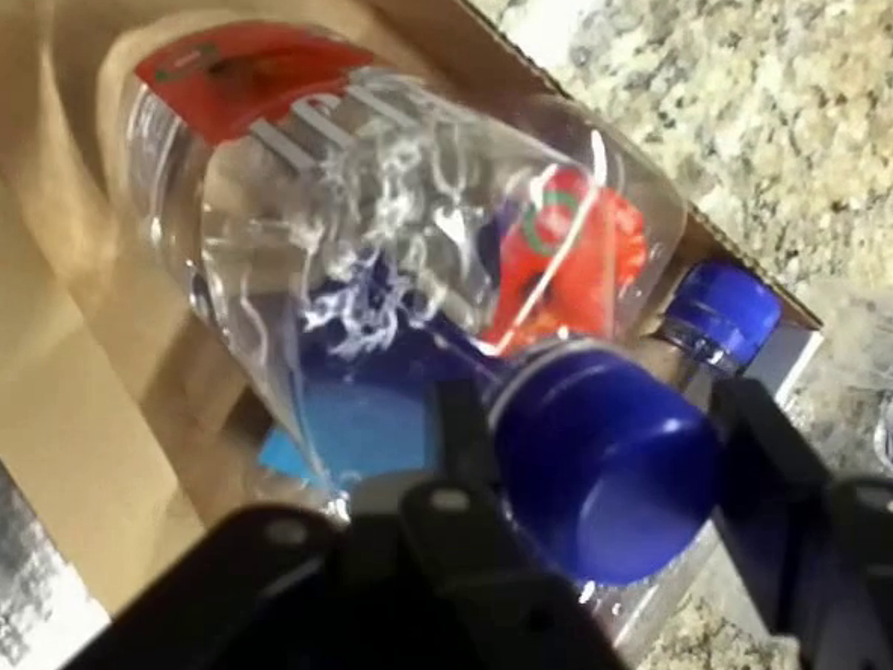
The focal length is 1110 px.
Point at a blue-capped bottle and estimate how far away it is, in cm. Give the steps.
Pixel: (609, 445)
Edge pixels: (534, 353), (716, 483)
Size in the image = sqrt((716 - 534)^2 + (483 - 353)^2) = 224 px
Actual size: about 3.1 cm
Distance from the camera = focal length * actual size / size in the image = 1110 * 3.1 / 224 = 15.4 cm
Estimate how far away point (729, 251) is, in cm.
32.9
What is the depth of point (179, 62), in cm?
23.2
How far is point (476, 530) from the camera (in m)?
0.122
